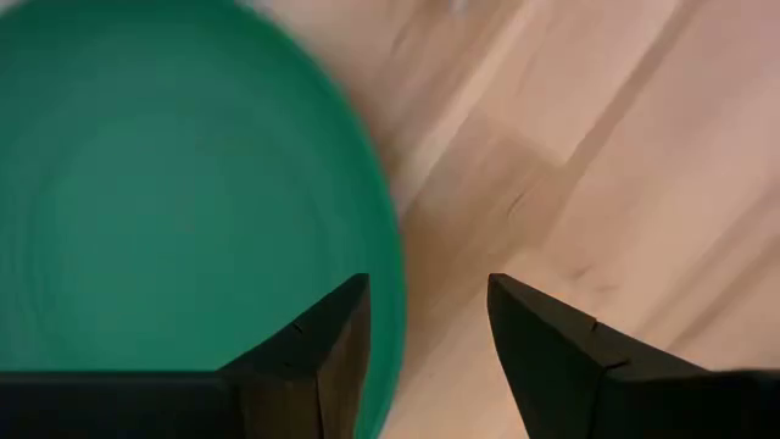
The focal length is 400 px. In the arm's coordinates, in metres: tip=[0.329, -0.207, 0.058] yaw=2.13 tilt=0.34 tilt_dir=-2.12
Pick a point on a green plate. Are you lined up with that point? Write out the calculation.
Green plate: at (196, 209)
Going straight down, the gripper lands at: (440, 257)
Error right in the image ~ -0.113 m
Error up in the image ~ 0.023 m
Image right, in the arm's axes = (cos(yaw), sin(yaw)) = (cos(2.13), sin(2.13)) = (-0.531, 0.848)
Image up, in the arm's axes = (-sin(yaw), cos(yaw)) = (-0.848, -0.531)
Move = error right * image right + error up * image up = -0.113 * (-0.531, 0.848) + 0.023 * (-0.848, -0.531) = (0.040, -0.108) m
New position = tip + move = (0.329, -0.207) + (0.040, -0.108) = (0.369, -0.315) m
Length of the move = sqrt(0.040**2 + (-0.108)**2) = 0.115 m
Lined up (within 0.02 m)? 0.115 >= 0.02, so no
